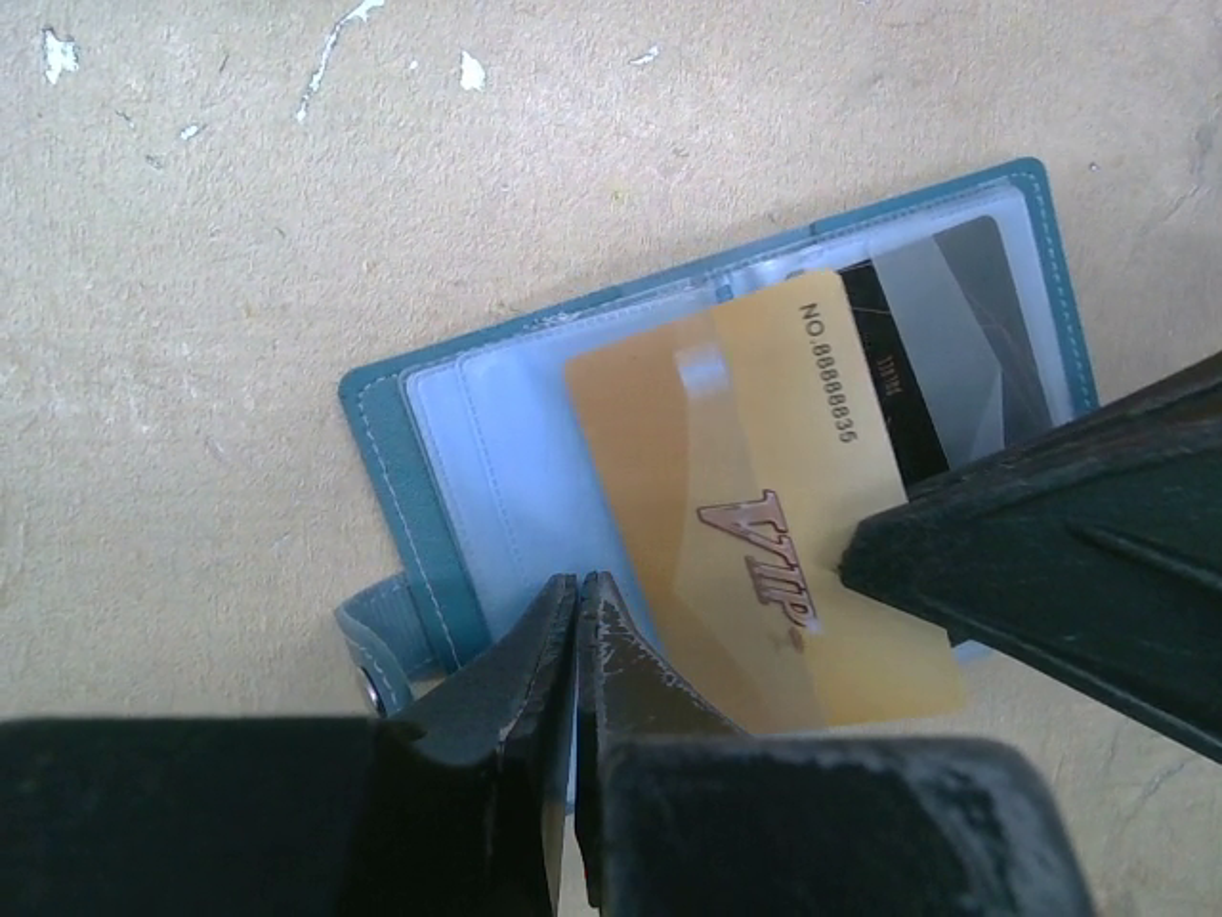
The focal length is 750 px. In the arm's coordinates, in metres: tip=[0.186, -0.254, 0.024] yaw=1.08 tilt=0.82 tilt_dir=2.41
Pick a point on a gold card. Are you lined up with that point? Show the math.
Gold card: pixel (732, 421)
Going straight down, the gripper lands at: (568, 579)
Gap right in the picture ≈ 0.026 m
Gap up in the picture ≈ 0.033 m
Picture right, in the arm's axes = (cos(yaw), sin(yaw)) = (cos(1.08), sin(1.08)) = (0.471, 0.882)
Picture up, in the arm's axes = (-sin(yaw), cos(yaw)) = (-0.882, 0.471)
Move = gap right × picture right + gap up × picture up = 0.026 × (0.471, 0.882) + 0.033 × (-0.882, 0.471) = (-0.017, 0.038) m
Target = tip + move = (0.186, -0.254) + (-0.017, 0.038) = (0.169, -0.216) m
Distance to move = √((-0.017)² + 0.038²) = 0.042 m
Lined up (within 0.02 m)? 0.042 ≥ 0.02, so no
